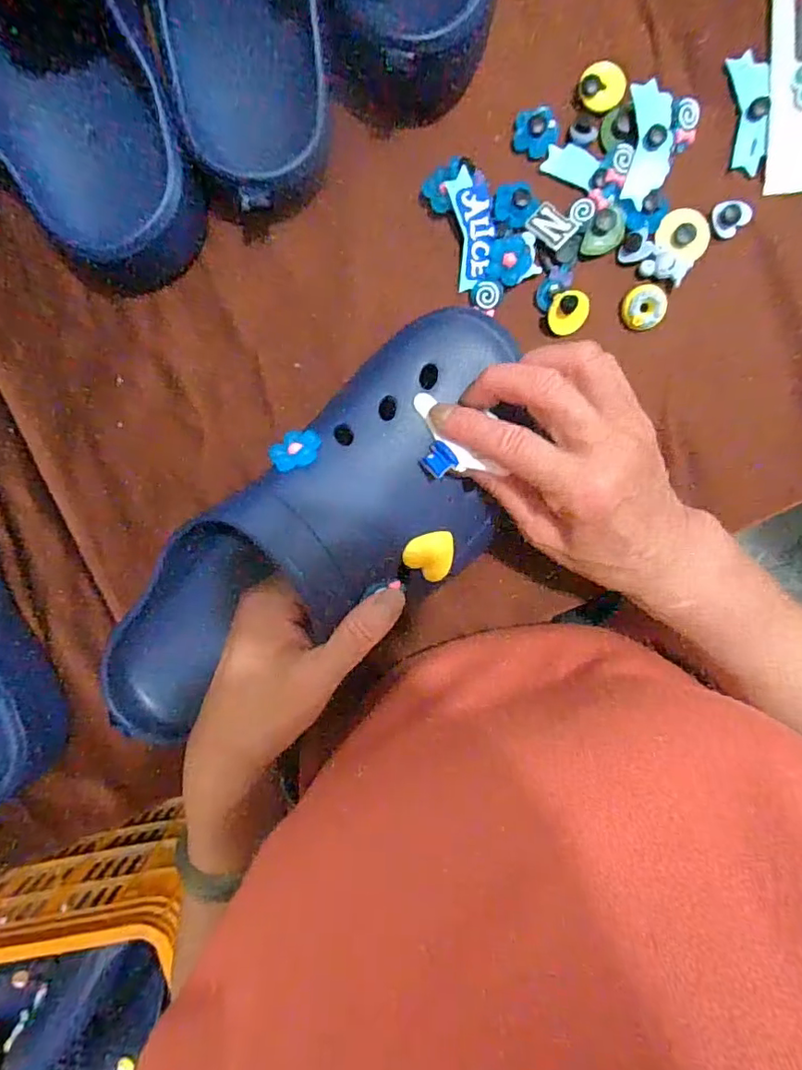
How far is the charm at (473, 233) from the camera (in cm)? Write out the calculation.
Edge pixels: (463, 164), (479, 281)
True span ≈ 6.7 cm
Span in the image = √((479 - 463)² + (281 - 164)²) = 118 px
Focal length ≈ 560 px
Depth = focal length × true span / span in the image = 560 × 6.7 / 118 = 31.8 cm
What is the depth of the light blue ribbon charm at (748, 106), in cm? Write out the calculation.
Edge pixels: (749, 50), (748, 177)
True span ≈ 7.2 cm
Span in the image = √((749 - 748)² + (177 - 50)²) = 127 px
Depth = focal length × true span / span in the image = 560 × 7.2 / 127 = 31.7 cm
